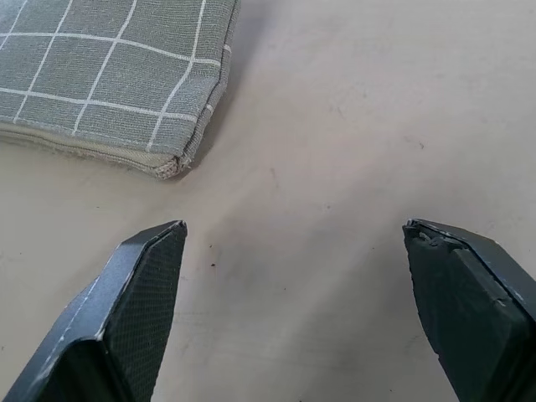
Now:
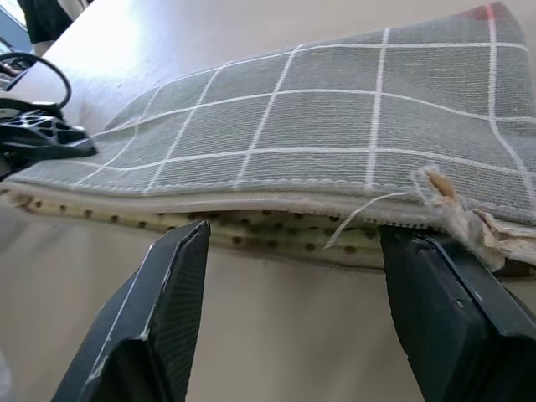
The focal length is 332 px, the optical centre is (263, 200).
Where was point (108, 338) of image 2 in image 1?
on the gripper
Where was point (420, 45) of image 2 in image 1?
out of view
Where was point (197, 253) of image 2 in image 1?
on the gripper
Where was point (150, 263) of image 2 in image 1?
on the gripper
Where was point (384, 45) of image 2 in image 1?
out of view
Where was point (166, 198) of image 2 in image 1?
out of view
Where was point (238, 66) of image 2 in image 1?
out of view
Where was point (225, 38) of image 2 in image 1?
out of view
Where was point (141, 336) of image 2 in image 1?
on the gripper
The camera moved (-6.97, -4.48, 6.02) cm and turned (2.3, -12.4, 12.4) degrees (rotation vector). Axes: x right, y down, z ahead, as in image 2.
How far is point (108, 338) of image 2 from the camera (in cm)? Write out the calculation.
Same point in image 1: it moves with the camera, so can't triangulate
Depth ≈ 5.8 cm
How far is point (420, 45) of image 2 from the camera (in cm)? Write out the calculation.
Same point in image 1: out of view, so can't triangulate
Depth ≈ 13.9 cm
